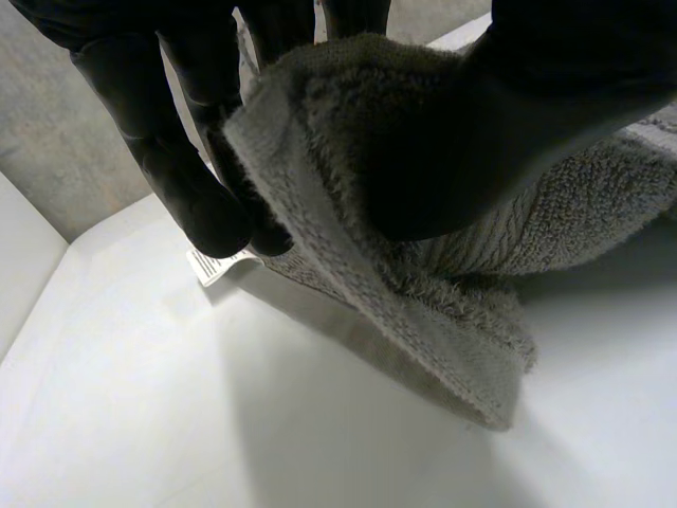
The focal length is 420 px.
measured depth of the point at (280, 421) - 174 mm.
measured depth of the point at (537, 286) - 166 mm.
depth of the point at (231, 357) - 224 mm.
the point at (169, 230) depth (from camera) - 446 mm.
depth to the point at (144, 469) - 186 mm.
